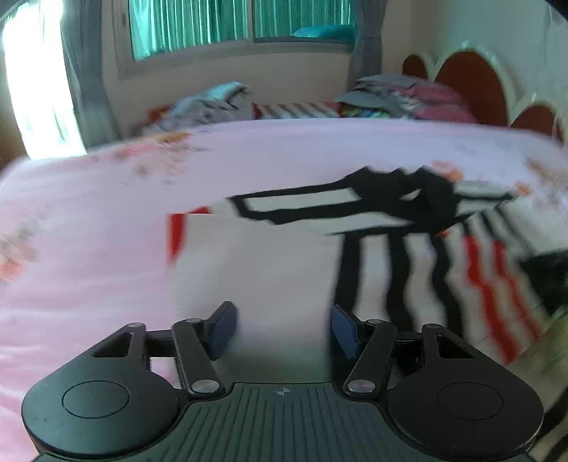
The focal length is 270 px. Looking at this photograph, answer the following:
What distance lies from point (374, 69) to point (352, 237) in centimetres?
200.8

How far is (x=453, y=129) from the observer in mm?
479

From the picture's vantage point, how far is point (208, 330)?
0.100 metres

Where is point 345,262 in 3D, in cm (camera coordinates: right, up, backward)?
(4.3, -1.2, -18.5)

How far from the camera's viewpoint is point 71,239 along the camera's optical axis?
208mm

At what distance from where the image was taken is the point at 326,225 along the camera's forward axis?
0.221 meters

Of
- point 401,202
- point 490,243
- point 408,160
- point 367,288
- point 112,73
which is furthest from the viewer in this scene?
point 112,73

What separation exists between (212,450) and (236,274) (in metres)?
0.142

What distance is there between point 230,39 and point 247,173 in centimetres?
172.3

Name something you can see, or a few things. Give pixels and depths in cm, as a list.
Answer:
- bed (89, 220): 23.0 cm

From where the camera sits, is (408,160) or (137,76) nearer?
(408,160)

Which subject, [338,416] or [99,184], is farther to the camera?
[99,184]

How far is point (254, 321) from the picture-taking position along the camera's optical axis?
151 millimetres

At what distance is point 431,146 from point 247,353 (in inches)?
17.42

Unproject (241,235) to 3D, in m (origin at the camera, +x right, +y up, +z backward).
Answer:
(-0.034, 0.008, -0.205)

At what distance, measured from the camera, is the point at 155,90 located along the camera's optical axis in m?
1.354

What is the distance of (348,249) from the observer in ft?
0.642

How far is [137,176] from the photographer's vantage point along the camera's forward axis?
298 millimetres
